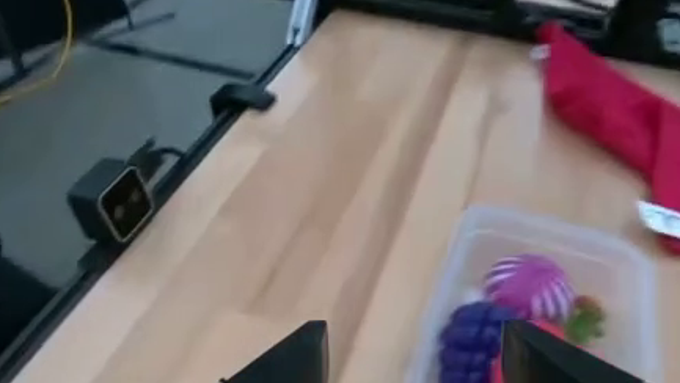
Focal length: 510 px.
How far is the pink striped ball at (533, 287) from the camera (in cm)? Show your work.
Real size: about 5.3 cm
Edges: (492, 267), (571, 306)
Size in pixels = sqrt((571 - 492)^2 + (306 - 267)^2) = 88 px
Distance = focal length * real size / size in pixels = 510 * 5.3 / 88 = 30.7 cm
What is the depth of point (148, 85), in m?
2.040
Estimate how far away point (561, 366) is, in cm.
7.9
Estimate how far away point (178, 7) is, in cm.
253.2
